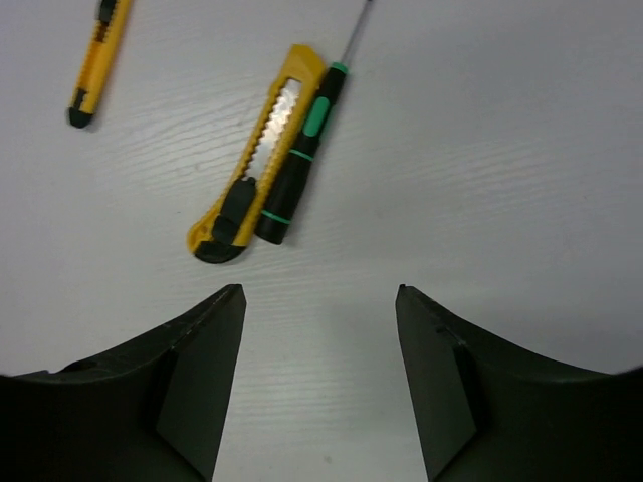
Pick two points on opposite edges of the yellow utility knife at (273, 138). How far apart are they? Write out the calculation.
True size ~ 12.3 cm
Edge pixels: (205, 261), (319, 58)
Size in pixels = sqrt((319 - 205)**2 + (261 - 58)**2) = 233 px
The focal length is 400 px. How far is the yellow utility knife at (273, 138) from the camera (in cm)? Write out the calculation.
Distance from the camera = focal length * true size / size in pixels = 400 * 12.3 / 233 = 21.1 cm
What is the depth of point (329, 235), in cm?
21.1
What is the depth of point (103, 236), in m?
0.240
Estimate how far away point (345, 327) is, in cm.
21.3
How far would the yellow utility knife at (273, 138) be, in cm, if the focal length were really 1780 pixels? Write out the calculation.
Distance from the camera = focal length * true size / size in pixels = 1780 * 12.3 / 233 = 94.0 cm
